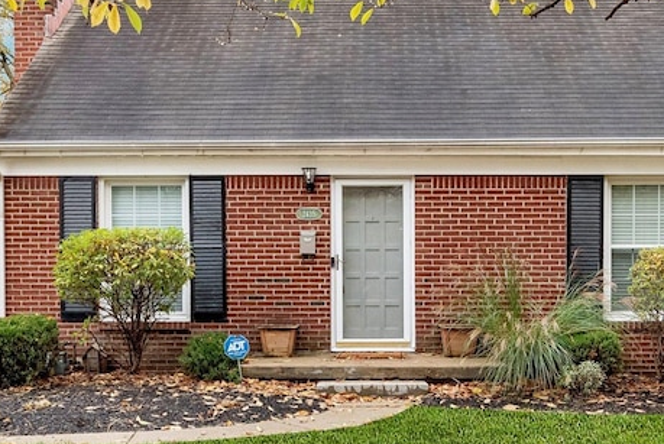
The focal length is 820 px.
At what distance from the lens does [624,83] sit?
36.2 ft

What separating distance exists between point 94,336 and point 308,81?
433 centimetres

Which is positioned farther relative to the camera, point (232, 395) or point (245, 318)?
point (245, 318)

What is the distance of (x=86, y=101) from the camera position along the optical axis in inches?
437

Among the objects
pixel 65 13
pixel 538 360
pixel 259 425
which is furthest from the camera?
pixel 65 13

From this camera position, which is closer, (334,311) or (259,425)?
(259,425)

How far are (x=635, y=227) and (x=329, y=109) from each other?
13.9ft

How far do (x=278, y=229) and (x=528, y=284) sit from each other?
322 centimetres

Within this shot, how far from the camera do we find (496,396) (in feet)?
28.2

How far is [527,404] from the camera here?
8.21 meters

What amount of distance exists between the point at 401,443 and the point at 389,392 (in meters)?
2.34

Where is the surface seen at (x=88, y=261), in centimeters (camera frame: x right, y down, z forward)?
(-266, 41, 926)

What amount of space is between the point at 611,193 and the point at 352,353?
387cm

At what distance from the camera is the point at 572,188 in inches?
404

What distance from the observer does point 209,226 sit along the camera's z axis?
34.3ft

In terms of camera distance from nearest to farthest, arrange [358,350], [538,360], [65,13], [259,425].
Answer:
[259,425]
[538,360]
[358,350]
[65,13]

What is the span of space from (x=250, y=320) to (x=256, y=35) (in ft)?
14.8

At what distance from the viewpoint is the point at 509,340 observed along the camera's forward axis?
9080 mm

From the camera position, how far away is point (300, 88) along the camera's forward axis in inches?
442

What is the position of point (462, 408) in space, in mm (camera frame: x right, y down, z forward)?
(1229, 1735, 7845)

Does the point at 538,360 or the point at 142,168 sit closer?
the point at 538,360

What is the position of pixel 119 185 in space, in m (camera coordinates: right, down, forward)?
(-2.74, -0.48, 10.78)

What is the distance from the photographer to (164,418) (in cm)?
770
